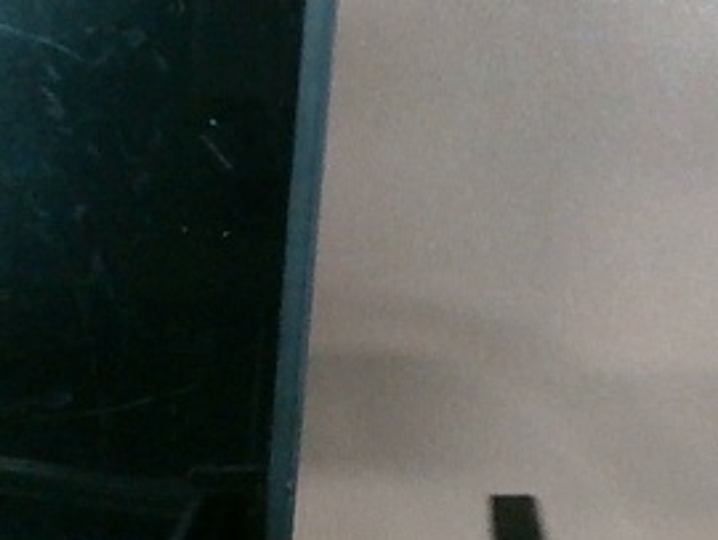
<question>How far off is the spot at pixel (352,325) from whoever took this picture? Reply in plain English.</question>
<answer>The spot at pixel (352,325) has a depth from the camera of 9.2 in.</answer>
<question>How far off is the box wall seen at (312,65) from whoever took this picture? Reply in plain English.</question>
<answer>The box wall seen at (312,65) has a depth from the camera of 4.5 in.</answer>
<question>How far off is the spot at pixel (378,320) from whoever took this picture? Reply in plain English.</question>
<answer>The spot at pixel (378,320) has a depth from the camera of 9.2 in.</answer>
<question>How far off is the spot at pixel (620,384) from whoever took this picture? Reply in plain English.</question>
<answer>The spot at pixel (620,384) has a depth from the camera of 9.3 in.</answer>
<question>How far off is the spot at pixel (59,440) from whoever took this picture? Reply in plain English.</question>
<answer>The spot at pixel (59,440) has a depth from the camera of 9.1 in.</answer>
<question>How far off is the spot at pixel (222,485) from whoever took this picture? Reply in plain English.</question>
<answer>The spot at pixel (222,485) has a depth from the camera of 9.1 in.</answer>
